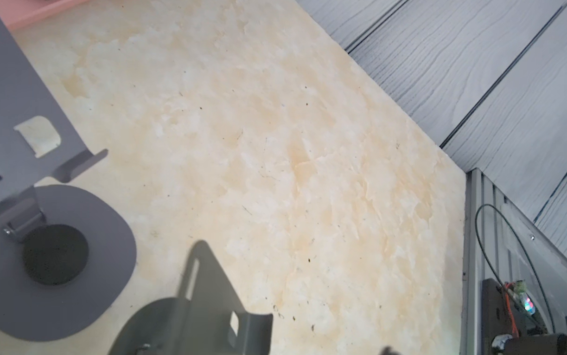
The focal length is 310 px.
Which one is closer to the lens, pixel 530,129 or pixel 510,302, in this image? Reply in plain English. Should be pixel 510,302.
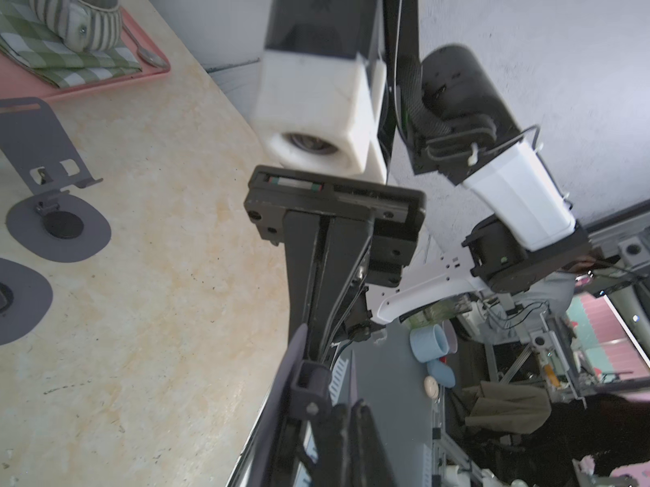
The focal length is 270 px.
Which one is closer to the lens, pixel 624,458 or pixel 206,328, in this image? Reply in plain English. Should be pixel 206,328.
